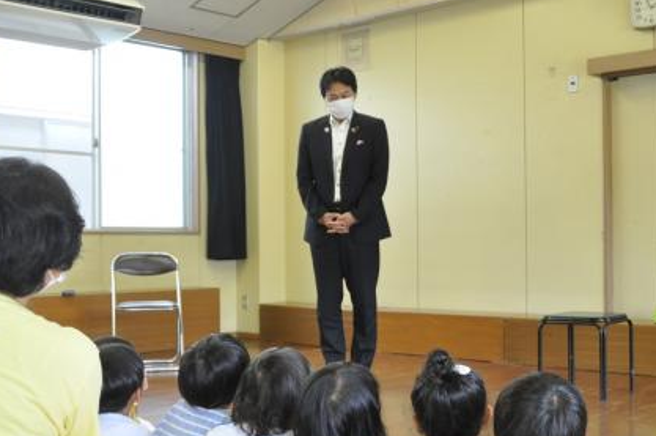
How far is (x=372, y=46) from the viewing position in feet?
20.4

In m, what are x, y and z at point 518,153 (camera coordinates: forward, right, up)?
(5.35, 1.23, 0.42)

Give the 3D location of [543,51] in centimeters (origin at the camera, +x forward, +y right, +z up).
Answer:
(523, 136, 105)

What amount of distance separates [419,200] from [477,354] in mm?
1253

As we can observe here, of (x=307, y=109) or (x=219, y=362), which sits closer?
(x=219, y=362)

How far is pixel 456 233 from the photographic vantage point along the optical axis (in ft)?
18.7

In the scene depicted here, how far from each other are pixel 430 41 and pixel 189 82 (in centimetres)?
197

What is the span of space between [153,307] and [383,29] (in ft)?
8.83

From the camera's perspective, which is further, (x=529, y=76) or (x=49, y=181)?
(x=529, y=76)

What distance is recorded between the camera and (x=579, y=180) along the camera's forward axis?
5.04 metres

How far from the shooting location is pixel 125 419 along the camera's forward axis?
1.89m

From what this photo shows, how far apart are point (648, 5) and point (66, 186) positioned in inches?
173

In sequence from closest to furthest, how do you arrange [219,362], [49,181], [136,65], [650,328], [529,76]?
[49,181] → [219,362] → [650,328] → [529,76] → [136,65]

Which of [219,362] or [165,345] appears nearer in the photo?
[219,362]

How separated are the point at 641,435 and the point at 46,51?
15.2ft

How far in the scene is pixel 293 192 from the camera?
21.9 ft

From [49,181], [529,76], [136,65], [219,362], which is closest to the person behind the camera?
[49,181]

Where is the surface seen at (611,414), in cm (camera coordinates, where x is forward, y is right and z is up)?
(335, 116, -80)

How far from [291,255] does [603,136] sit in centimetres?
274

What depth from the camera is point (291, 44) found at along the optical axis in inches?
265

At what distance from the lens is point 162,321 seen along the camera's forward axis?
5.92 metres

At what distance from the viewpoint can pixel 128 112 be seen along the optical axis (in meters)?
6.26

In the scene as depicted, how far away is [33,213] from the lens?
41.2 inches
